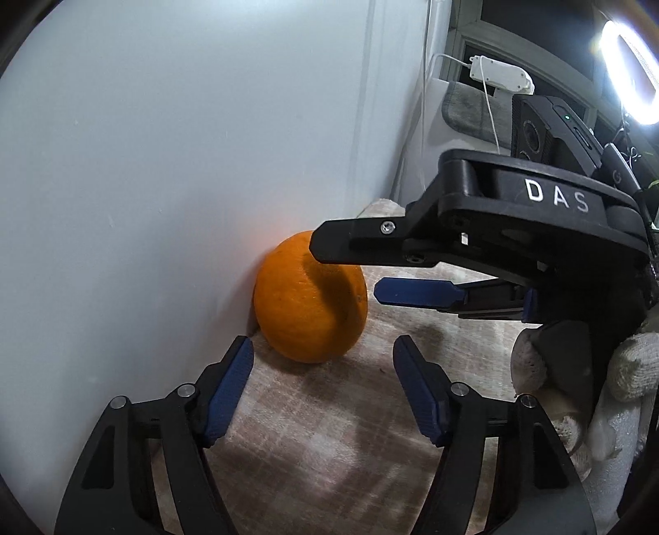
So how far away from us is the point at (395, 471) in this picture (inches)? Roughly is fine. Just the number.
4
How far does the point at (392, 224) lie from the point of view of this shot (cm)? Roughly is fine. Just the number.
7
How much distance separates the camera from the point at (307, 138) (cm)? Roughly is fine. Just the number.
12
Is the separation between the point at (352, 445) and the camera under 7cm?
No
